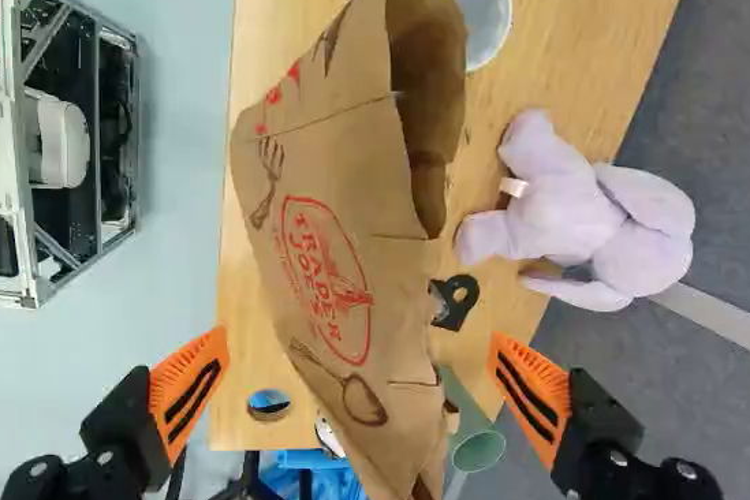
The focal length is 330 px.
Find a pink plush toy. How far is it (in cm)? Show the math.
Pixel: (620, 223)
Opposite edges: (519, 194), (682, 274)
Apparent size = sqrt((682 - 519)**2 + (274 - 194)**2) = 182 px
Real size ~ 23.5 cm
Distance = focal length * real size / apparent size = 330 * 23.5 / 182 = 42.6 cm
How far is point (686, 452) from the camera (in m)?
0.420
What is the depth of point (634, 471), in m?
0.101
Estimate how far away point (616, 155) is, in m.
0.554
